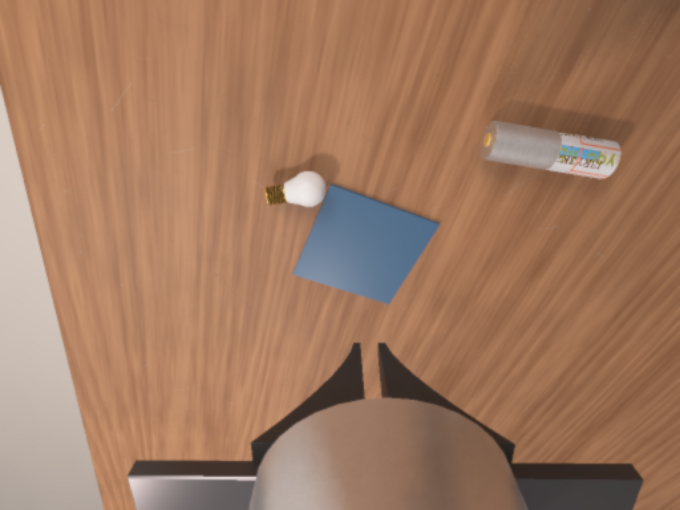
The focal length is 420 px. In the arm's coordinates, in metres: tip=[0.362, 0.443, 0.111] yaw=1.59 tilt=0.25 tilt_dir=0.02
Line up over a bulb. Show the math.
Bulb: pixel (298, 190)
Spot straight below the gripper: (361, 211)
Error right in the picture ≈ -0.038 m
Error up in the picture ≈ 0.024 m
Picture right, in the arm's axes = (cos(yaw), sin(yaw)) = (cos(1.59), sin(1.59)) = (-0.019, 1.000)
Picture up, in the arm's axes = (-sin(yaw), cos(yaw)) = (-1.000, -0.019)
Move = error right × picture right + error up × picture up = -0.038 × (-0.019, 1.000) + 0.024 × (-1.000, -0.019) = (-0.023, -0.038) m
Target = tip + move = (0.362, 0.443) + (-0.023, -0.038) = (0.339, 0.405) m
Distance to move = √((-0.023)² + (-0.038)²) = 0.044 m
Lined up already (within 0.02 m)? 0.044 ≥ 0.02, so no
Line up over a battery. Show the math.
Battery: pixel (549, 150)
Spot straight below the gripper: (361, 211)
Error right in the picture ≈ 0.098 m
Error up in the picture ≈ 0.048 m
Picture right, in the arm's axes = (cos(yaw), sin(yaw)) = (cos(1.59), sin(1.59)) = (-0.019, 1.000)
Picture up, in the arm's axes = (-sin(yaw), cos(yaw)) = (-1.000, -0.019)
Move = error right × picture right + error up × picture up = 0.098 × (-0.019, 1.000) + 0.048 × (-1.000, -0.019) = (-0.050, 0.097) m
Target = tip + move = (0.362, 0.443) + (-0.050, 0.097) = (0.312, 0.540) m
Distance to move = √((-0.050)² + 0.097²) = 0.109 m
Lined up already (within 0.02 m)? 0.109 ≥ 0.02, so no
